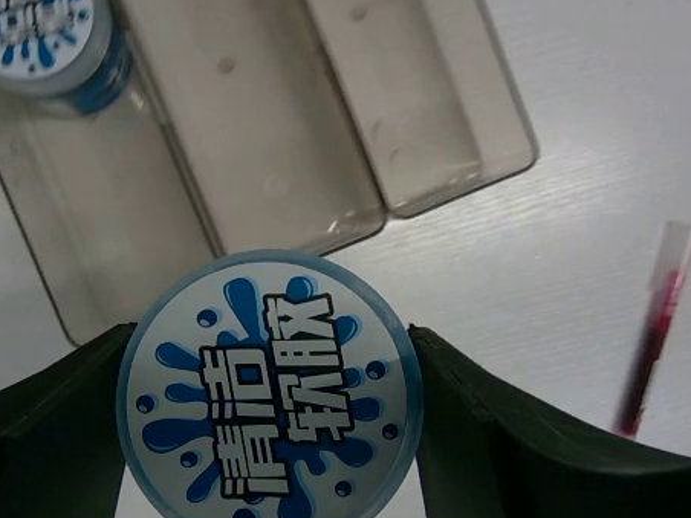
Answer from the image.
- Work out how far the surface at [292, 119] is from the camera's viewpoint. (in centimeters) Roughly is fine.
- 33 centimeters
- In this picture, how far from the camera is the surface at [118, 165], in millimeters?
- 317 millimeters
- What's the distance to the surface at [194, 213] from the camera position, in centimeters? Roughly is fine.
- 32 centimeters
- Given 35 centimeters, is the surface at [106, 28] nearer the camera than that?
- Yes
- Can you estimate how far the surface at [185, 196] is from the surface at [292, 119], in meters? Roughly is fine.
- 0.07 meters
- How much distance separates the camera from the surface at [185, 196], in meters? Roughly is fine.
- 0.32 meters
